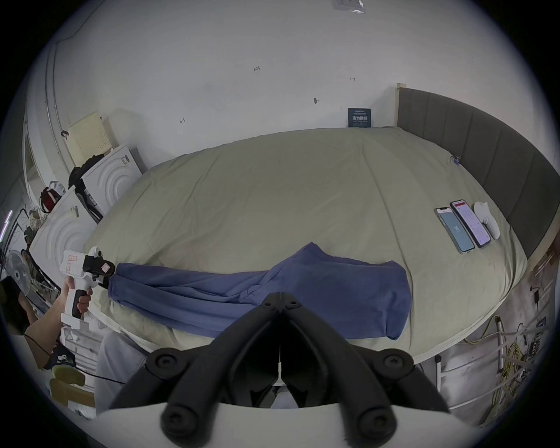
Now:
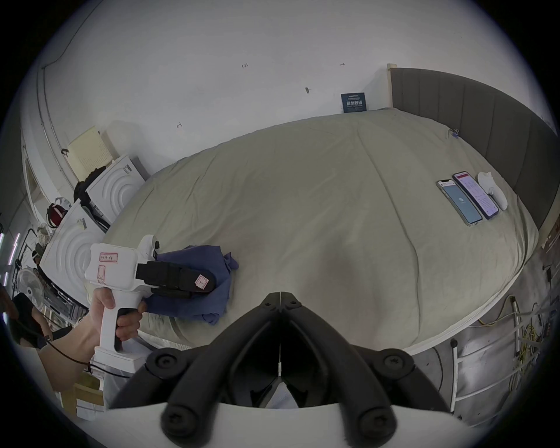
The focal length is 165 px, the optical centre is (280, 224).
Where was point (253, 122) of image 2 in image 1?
[257, 126]
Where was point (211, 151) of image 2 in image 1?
[213, 151]
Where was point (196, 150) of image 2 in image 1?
[197, 148]
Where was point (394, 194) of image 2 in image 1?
[395, 219]
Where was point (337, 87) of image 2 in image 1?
[344, 102]
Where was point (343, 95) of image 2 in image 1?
[350, 110]
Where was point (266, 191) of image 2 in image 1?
[271, 203]
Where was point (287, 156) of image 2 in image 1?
[292, 167]
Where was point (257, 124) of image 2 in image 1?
[261, 129]
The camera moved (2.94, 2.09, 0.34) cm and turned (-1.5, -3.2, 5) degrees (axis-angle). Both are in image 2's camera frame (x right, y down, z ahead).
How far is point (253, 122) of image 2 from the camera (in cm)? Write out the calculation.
Same point in image 1: (257, 126)
Lens distortion: too large to triangulate
Depth by eye ≈ 100.5 cm
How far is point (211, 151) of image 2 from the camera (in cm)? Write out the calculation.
Same point in image 1: (213, 151)
Lens distortion: too large to triangulate
Depth by eye ≈ 90.5 cm
